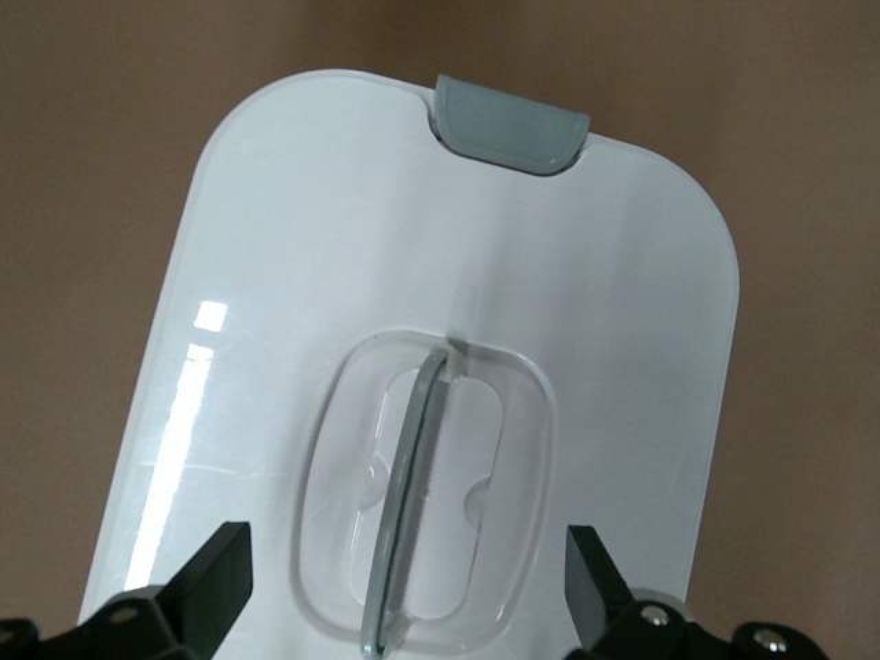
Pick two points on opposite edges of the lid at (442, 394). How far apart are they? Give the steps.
Actual span ≈ 23.3 cm
Edges: (150, 338), (712, 447)
Span in the image = √((712 - 150)² + (447 - 338)²) = 572 px
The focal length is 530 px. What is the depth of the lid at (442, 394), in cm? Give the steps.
Depth = focal length · actual span / span in the image = 530 · 23.3 / 572 = 21.6 cm
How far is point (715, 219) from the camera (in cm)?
23.3
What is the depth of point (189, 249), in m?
0.21
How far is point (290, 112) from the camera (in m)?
0.22
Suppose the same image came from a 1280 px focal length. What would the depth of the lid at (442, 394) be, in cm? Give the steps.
Depth = focal length · actual span / span in the image = 1280 · 23.3 / 572 = 52.1 cm
